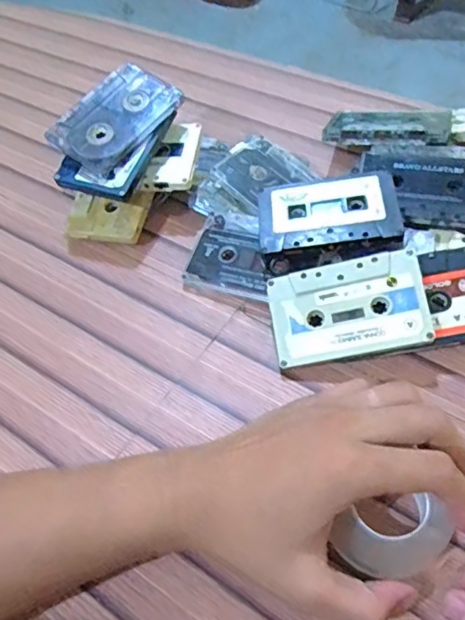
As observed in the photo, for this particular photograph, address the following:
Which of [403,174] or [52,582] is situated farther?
[403,174]

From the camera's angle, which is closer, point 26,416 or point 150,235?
point 26,416

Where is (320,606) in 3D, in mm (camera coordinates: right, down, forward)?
(40, 136, 244)

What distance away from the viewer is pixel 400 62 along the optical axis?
6.656ft

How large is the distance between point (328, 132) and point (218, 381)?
9.22 inches

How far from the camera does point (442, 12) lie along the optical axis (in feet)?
7.00

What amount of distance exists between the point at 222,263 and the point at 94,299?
0.340 ft

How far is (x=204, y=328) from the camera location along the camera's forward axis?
0.39 metres

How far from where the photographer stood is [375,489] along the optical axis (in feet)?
0.82

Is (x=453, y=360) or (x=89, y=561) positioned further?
(x=453, y=360)

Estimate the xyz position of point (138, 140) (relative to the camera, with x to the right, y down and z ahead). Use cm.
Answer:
(-7.3, -13.3, 43.5)

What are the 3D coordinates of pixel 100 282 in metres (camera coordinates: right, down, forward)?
(-0.105, -0.022, 0.437)

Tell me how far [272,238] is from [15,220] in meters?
0.24

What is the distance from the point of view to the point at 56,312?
0.41 m

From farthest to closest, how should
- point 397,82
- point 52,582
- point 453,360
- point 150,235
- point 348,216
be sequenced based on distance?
point 397,82 → point 150,235 → point 348,216 → point 453,360 → point 52,582

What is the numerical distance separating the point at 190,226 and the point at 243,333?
0.12 m

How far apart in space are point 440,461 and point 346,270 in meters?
0.15

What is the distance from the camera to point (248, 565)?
0.26 metres

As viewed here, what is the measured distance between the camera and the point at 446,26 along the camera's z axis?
205.9cm

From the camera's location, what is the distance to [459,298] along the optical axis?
0.35 m

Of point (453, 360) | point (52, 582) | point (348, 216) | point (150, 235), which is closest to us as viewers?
point (52, 582)

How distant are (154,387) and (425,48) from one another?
210.8 centimetres

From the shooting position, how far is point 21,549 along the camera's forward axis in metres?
0.25
